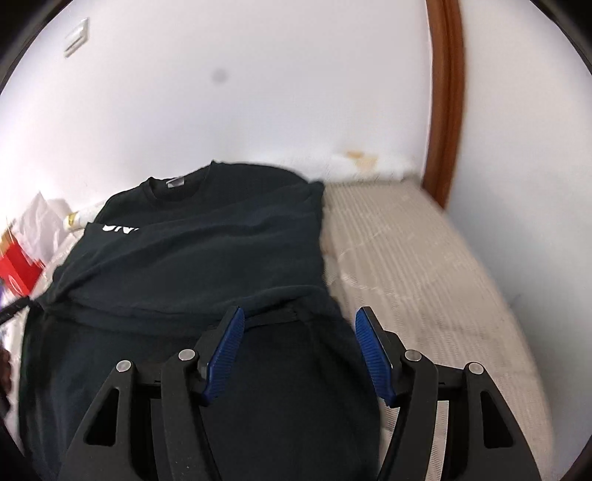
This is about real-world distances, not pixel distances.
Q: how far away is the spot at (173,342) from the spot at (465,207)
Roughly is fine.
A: Around 53 centimetres
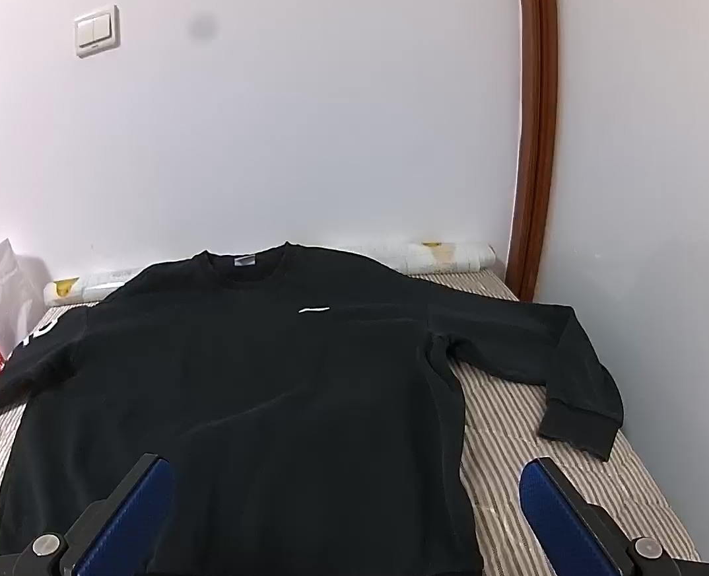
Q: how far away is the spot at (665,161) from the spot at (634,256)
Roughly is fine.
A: Around 15 centimetres
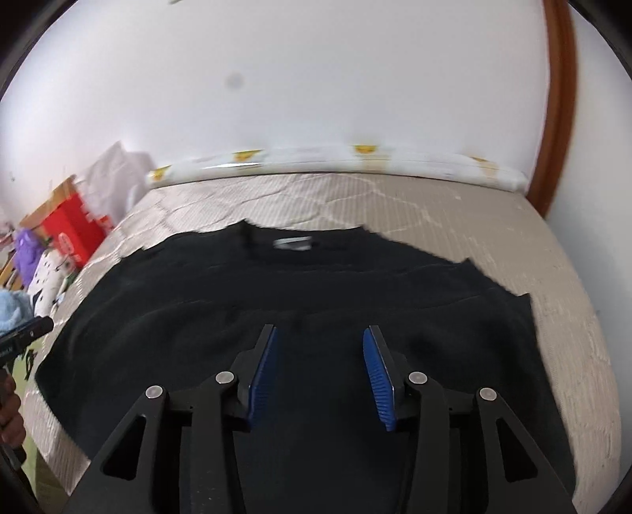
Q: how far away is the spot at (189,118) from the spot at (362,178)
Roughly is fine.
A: Around 40 centimetres
